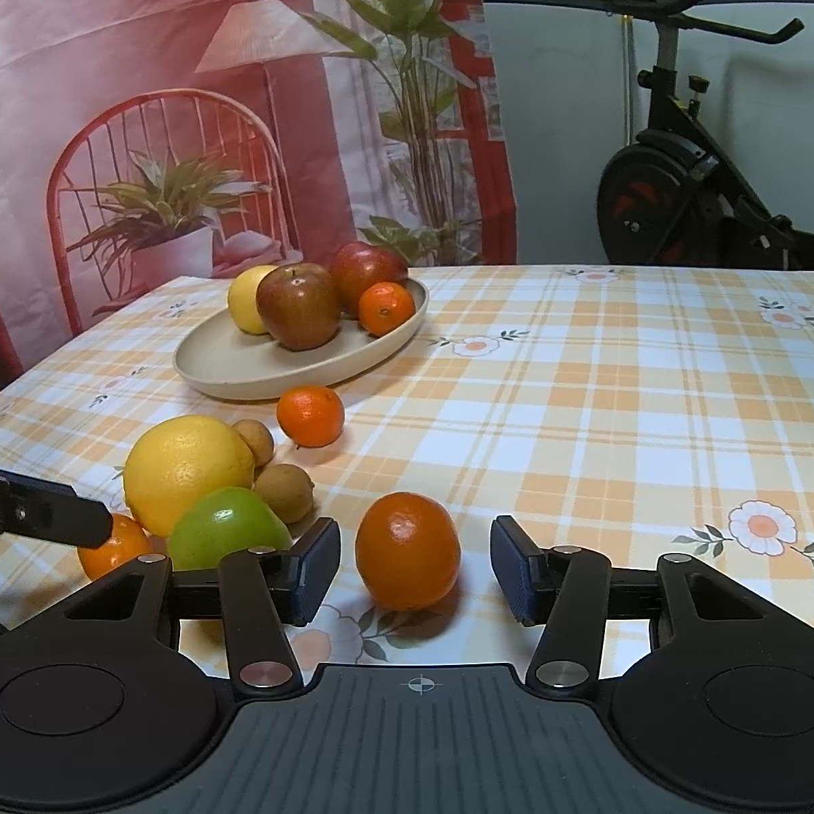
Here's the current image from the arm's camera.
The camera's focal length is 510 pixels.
To reach the beige plate near x=222, y=361, the orange near x=406, y=538 would have to move horizontally in the image, toward the left.
In this picture, the yellow fruit near x=189, y=456 is positioned, with respect to the orange near x=406, y=538, to the left.
the beige plate near x=222, y=361 is the destination; in depth from the camera, the yellow fruit near x=189, y=456 goes farther
The green apple sits, compared with the orange near x=406, y=538, to the left in the photo.
Camera depth of the beige plate near x=222, y=361 relative to the green apple: farther.
